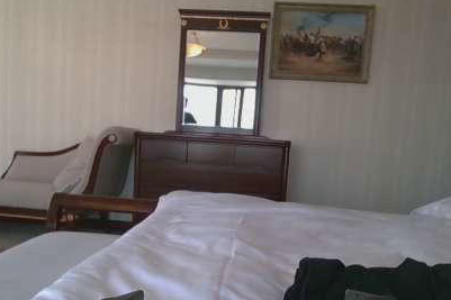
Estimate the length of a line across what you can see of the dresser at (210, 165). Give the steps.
Actual span ≈ 112.1 cm
Edge pixels: (135, 164), (288, 167)
Apparent span = √((288 − 135)² + (167 − 164)²) = 153 px
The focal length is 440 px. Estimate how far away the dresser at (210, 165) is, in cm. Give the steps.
Depth = focal length × actual span ÷ apparent span = 440 × 112.1 ÷ 153 = 322.4 cm
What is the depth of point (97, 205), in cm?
183.8
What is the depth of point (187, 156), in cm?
323.8
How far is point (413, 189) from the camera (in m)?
3.605
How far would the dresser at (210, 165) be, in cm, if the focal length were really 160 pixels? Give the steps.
Depth = focal length × actual span ÷ apparent span = 160 × 112.1 ÷ 153 = 117.2 cm
